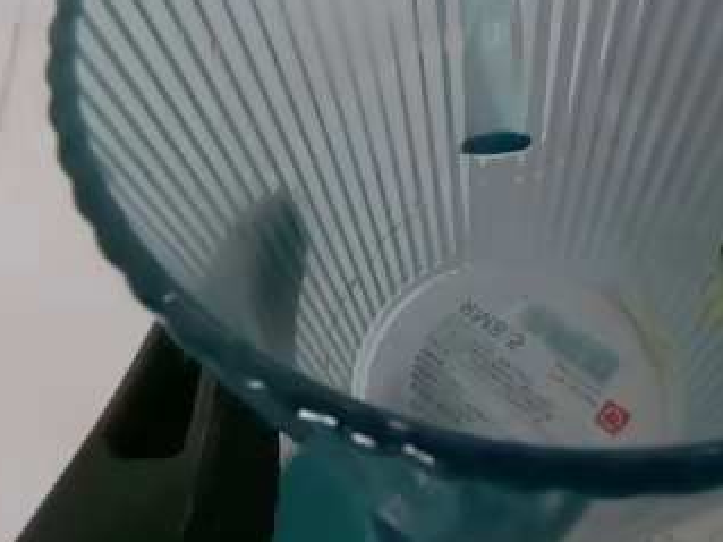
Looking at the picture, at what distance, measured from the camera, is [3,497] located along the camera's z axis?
493 millimetres

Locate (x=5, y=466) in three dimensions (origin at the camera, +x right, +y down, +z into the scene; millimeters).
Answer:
(-213, 118, 477)

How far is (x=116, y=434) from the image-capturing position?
0.084 metres

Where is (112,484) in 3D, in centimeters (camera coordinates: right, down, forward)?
(-2.5, 2.1, 7.8)

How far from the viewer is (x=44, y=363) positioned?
43.5 centimetres

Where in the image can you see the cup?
(588, 91)

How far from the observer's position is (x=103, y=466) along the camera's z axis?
0.080 meters

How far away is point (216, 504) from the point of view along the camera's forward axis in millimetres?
80

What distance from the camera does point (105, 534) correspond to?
0.073m

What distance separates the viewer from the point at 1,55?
322 millimetres

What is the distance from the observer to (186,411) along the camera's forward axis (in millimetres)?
87
